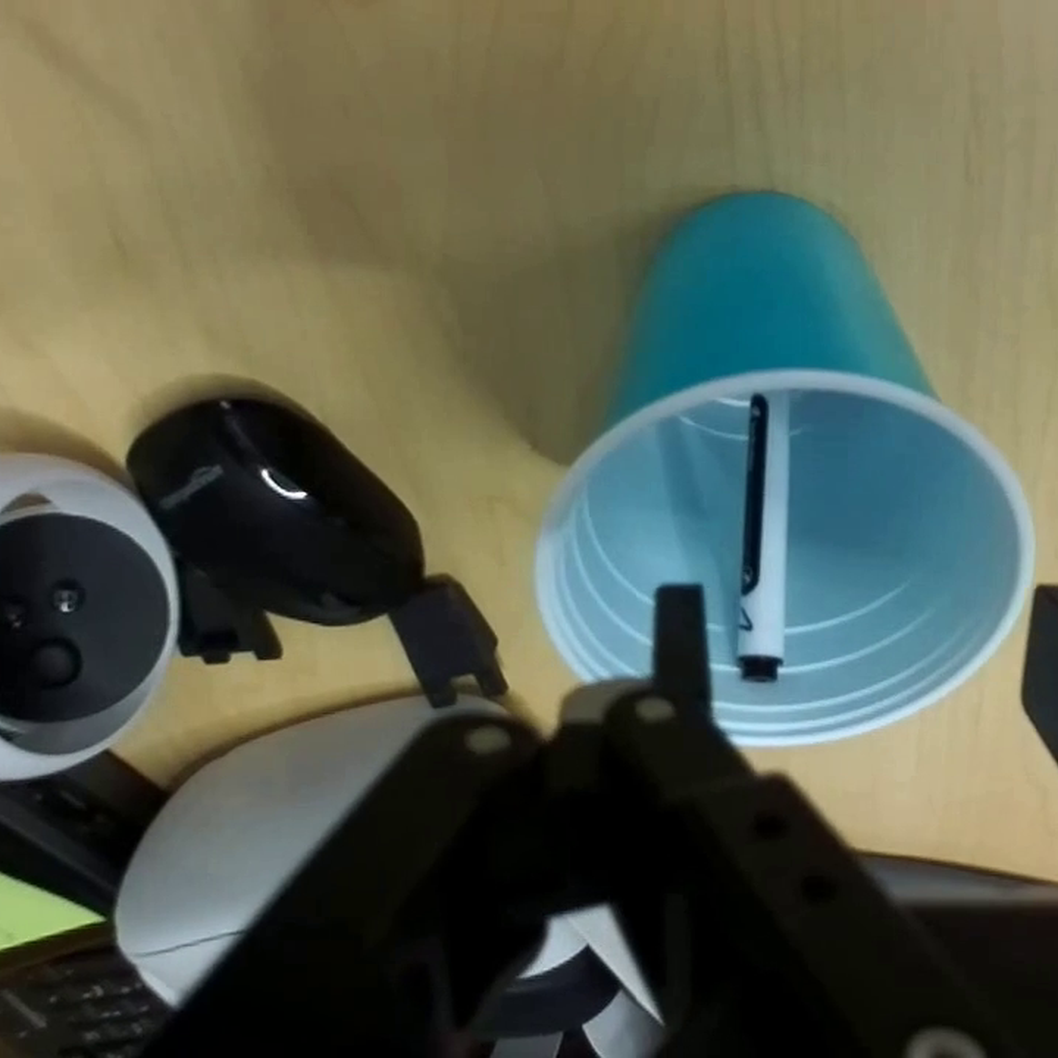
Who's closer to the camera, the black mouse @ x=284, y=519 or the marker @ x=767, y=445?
The marker.
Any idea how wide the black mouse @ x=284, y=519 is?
0.056 m.
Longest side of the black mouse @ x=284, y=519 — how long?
0.087 m.
